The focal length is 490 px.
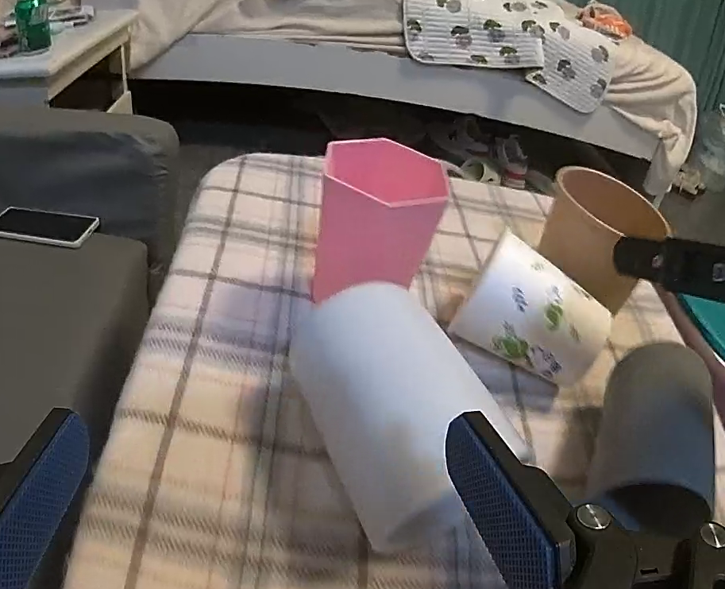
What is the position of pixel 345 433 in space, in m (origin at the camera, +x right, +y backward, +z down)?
(-0.006, -0.183, 0.053)

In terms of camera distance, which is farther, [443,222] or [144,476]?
[443,222]

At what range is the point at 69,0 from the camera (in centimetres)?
100.5

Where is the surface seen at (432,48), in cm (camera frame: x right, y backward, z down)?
(21.2, -118.8, -64.9)

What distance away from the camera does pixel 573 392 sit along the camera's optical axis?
0.928 feet

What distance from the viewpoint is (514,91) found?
128.5 cm

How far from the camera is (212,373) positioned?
9.47 inches

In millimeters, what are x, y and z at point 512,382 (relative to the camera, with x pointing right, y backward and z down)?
(90, -278, 51)

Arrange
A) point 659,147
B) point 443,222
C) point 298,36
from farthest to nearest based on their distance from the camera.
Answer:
1. point 659,147
2. point 298,36
3. point 443,222

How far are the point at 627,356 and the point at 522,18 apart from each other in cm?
125.8

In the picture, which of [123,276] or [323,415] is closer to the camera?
[323,415]

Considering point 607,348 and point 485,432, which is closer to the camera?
point 485,432

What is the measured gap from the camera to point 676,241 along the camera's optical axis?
0.182 metres

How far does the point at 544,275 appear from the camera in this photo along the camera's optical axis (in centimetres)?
25.5

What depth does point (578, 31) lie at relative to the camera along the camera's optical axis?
1.212m

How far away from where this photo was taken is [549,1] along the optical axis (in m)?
1.312

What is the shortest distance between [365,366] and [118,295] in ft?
1.489

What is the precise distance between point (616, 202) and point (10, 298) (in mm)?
631

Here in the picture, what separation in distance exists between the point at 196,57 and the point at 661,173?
1.527m

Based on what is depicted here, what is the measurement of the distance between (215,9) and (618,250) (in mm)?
1238

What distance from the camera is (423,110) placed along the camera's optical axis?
163.7 centimetres

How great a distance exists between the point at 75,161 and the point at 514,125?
1509 millimetres

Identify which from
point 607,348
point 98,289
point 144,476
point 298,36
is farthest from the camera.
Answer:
point 298,36
